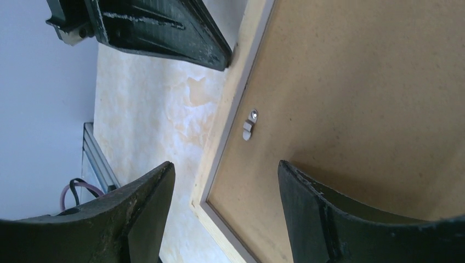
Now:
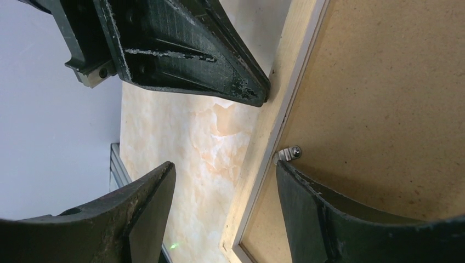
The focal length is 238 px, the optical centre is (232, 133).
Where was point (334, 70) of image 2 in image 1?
[284, 44]
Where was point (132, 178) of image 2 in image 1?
[107, 157]
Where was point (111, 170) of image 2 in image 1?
[84, 149]
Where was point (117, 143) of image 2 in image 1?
[90, 122]
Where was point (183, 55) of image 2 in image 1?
[156, 22]
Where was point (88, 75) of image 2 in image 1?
[68, 33]
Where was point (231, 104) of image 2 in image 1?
[203, 77]
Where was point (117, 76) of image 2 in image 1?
[91, 53]
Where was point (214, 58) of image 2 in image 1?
[184, 26]
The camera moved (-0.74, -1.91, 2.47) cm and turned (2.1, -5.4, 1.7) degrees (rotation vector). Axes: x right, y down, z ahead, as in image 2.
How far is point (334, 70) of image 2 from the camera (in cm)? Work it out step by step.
In image 1: (284, 44)
Lens distortion: small
With the camera's turn undone = (284, 44) rotated by (-2.1, 5.4, -1.7) degrees = (305, 50)
Shift in x = 305 − 334 = -29 px
Pixels from centre = 305 − 232 = 73 px
Depth = (focal length × move right − pixels from centre × move ahead) / shift = (238 × (-0.74) − 73 × 2.47) / (-29) = (-176.12 − 180.31) / (-29) = -356.43 / (-29) = 12.3 cm
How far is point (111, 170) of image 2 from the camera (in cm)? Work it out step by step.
In image 1: (84, 149)
Lens distortion: small
With the camera's turn undone = (84, 149) rotated by (-2.1, 5.4, -1.7) degrees = (114, 161)
Shift in y = 161 − 170 = -9 px, too small to triangulate
Depth ≈ 59.0 cm
